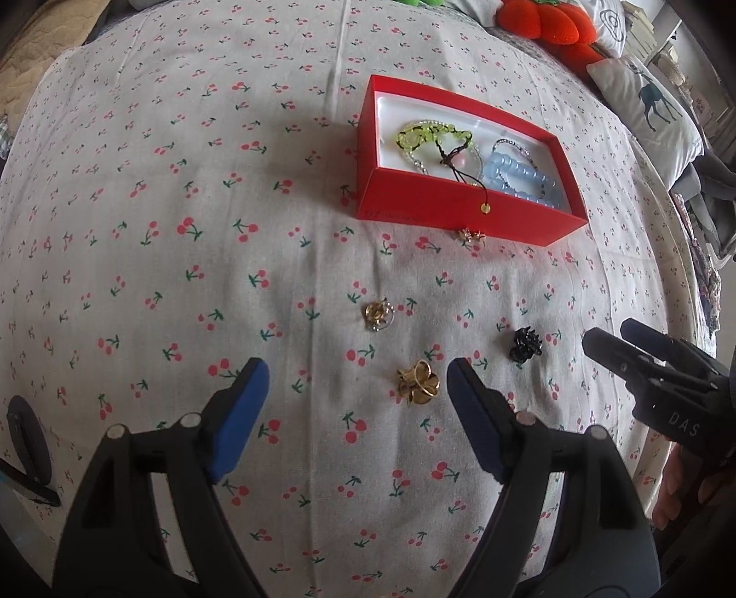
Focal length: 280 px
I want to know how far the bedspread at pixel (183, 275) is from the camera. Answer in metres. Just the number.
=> 0.14
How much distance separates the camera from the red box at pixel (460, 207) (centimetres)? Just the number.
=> 16
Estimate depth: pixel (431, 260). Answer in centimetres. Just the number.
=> 18
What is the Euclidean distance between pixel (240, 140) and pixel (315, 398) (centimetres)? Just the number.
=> 18
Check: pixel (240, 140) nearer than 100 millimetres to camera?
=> No
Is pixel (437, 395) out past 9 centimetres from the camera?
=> Yes
